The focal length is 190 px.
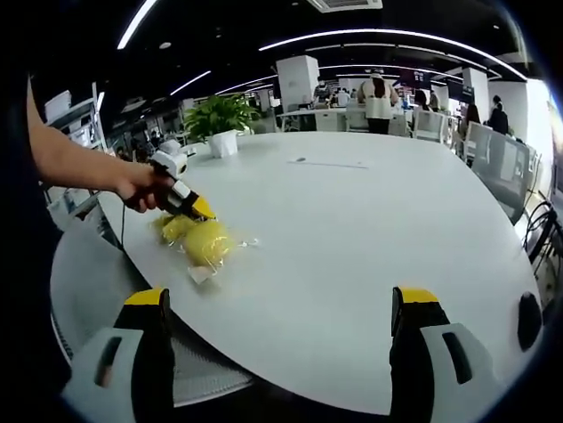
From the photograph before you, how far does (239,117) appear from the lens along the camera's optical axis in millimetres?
808

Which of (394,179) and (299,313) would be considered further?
(394,179)

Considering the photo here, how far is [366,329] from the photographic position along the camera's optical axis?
0.164 metres

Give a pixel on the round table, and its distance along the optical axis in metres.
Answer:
(369, 230), 0.302 metres

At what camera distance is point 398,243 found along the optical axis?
261 mm

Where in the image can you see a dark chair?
(506,167)

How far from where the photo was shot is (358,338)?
0.517ft

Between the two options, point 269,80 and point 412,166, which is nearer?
point 412,166

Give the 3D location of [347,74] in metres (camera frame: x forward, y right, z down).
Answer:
(5.100, 2.367, -4.911)

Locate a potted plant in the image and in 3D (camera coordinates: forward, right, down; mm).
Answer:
(218,121), at (763, -293, -416)

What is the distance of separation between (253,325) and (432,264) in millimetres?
269

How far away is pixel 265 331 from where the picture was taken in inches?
7.32

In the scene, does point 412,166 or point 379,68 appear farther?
point 379,68

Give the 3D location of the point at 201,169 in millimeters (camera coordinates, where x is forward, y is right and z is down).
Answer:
(785, -365, -190)

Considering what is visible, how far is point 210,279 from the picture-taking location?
26.5 centimetres

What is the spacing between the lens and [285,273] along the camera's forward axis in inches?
10.15

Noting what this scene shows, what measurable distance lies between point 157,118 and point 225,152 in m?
6.283

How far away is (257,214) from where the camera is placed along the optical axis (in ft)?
1.314

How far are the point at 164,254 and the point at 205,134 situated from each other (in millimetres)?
680

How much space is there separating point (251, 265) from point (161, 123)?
22.842 feet
